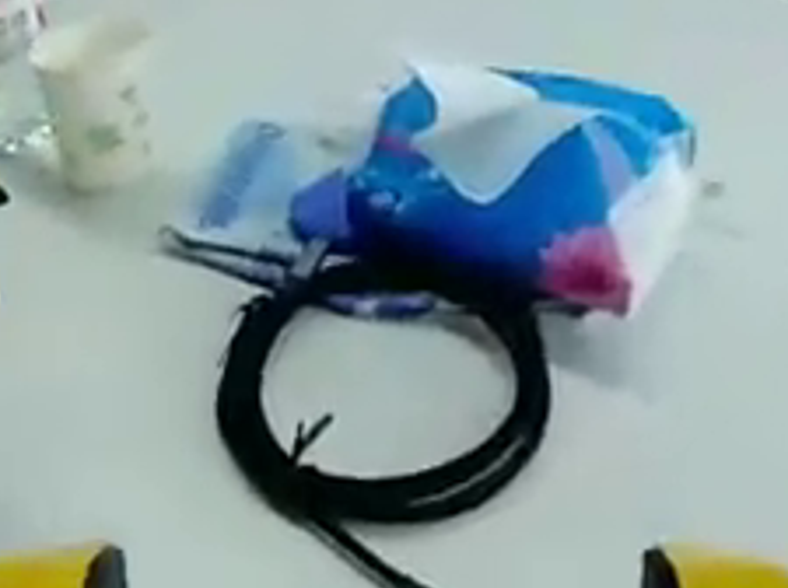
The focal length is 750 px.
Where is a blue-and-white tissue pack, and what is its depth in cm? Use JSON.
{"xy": [548, 180], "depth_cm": 27.6}
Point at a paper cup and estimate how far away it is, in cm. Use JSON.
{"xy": [110, 64], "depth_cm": 35.8}
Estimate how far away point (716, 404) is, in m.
0.271
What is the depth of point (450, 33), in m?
0.612
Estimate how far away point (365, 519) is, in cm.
22.6
